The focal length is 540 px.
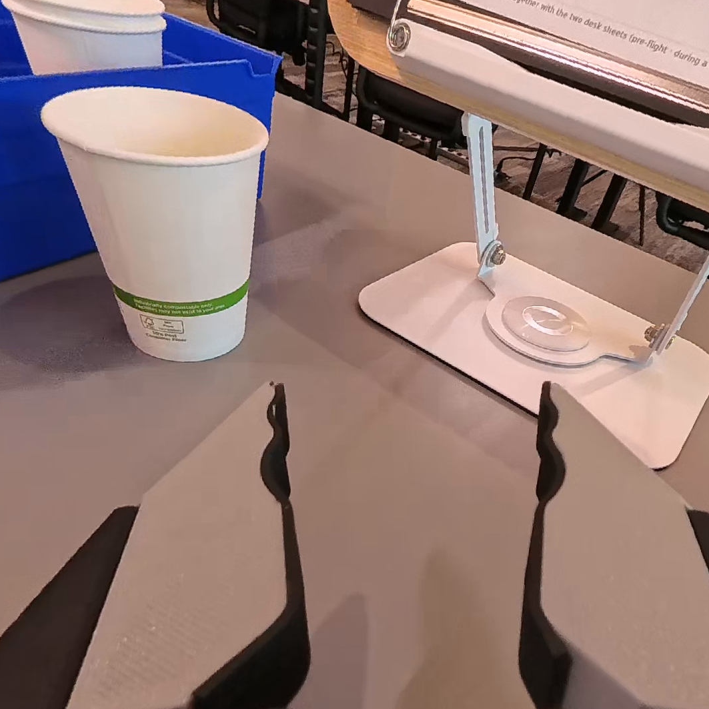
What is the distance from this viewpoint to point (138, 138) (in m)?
0.299

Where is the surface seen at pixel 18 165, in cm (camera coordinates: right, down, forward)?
(-17.1, -9.3, 32.2)

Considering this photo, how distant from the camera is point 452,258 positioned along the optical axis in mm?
441

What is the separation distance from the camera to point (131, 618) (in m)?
0.070

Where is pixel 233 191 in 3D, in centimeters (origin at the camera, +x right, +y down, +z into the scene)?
(-5.0, -6.8, 25.7)

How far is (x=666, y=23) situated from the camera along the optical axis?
0.224 m

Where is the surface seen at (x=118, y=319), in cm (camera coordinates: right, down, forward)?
(-13.0, -1.5, 33.0)

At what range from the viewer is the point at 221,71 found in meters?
0.391

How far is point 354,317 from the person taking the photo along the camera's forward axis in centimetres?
36.1

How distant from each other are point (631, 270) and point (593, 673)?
1.608 feet

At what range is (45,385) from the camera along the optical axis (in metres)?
0.280

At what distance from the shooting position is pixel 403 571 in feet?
0.693

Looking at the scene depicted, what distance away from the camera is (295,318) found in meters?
0.353
